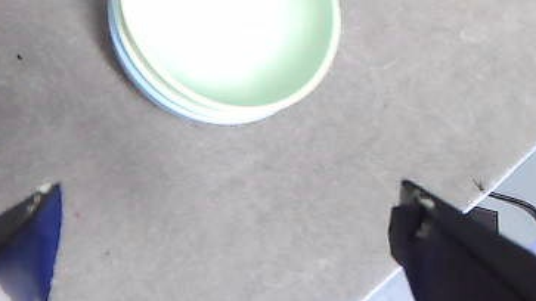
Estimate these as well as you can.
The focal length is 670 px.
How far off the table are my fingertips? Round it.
29 centimeters
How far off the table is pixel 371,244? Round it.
0 centimeters
